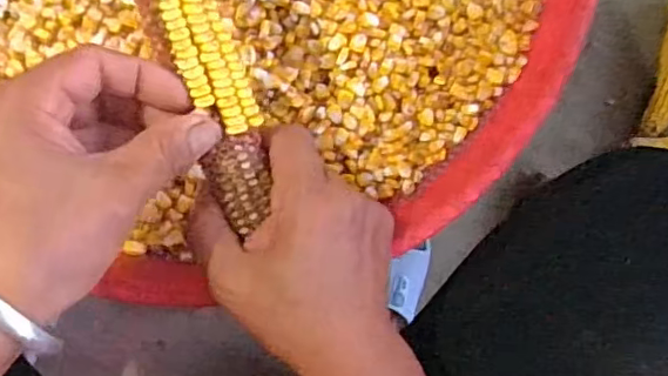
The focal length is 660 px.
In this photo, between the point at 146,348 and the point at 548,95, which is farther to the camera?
the point at 146,348

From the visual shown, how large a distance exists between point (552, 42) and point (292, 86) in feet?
0.519

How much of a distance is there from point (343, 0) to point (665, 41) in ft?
1.904

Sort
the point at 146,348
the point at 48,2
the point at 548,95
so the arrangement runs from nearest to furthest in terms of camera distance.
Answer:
the point at 548,95, the point at 48,2, the point at 146,348

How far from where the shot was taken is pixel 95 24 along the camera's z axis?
0.409 meters

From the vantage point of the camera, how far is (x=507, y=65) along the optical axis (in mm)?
409

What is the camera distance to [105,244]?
26.2 centimetres

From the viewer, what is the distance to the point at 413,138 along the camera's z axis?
1.353 feet

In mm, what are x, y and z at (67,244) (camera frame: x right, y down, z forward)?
(-99, 21, 251)

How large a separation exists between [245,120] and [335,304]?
3.74 inches

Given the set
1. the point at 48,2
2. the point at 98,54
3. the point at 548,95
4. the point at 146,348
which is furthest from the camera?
the point at 146,348

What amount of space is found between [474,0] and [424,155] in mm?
102

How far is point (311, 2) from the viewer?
16.37 inches

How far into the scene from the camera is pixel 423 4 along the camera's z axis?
0.412 m

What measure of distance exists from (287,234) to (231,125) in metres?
0.056

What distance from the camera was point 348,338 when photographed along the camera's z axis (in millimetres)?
307

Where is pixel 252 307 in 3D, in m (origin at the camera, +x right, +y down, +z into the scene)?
(-0.038, 0.056, 0.311)

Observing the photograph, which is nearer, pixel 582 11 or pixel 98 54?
pixel 98 54

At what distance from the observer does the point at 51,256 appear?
0.248m

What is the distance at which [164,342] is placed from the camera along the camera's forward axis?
776 millimetres

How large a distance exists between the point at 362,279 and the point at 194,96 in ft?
0.378

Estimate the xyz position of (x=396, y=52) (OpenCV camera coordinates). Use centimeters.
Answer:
(3.9, -8.4, 41.3)

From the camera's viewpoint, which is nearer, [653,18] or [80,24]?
[80,24]
